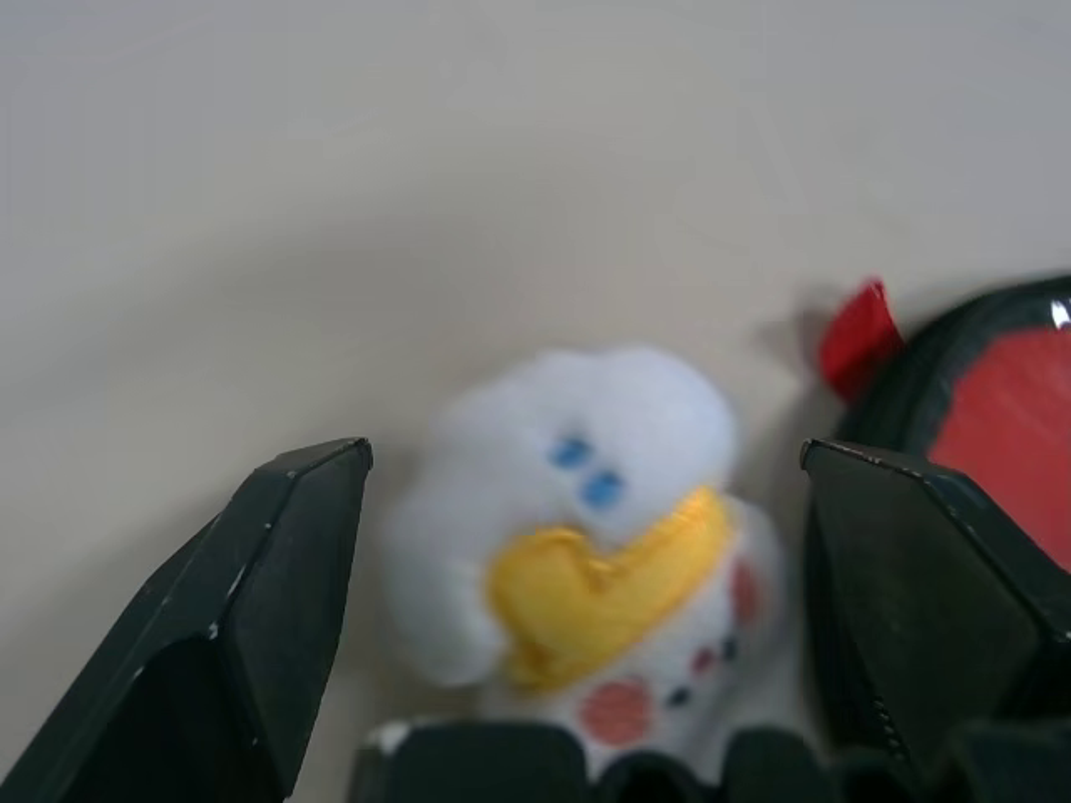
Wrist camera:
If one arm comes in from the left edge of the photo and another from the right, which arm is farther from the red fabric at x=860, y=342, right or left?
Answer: left
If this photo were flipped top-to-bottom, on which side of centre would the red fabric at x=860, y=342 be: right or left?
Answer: right
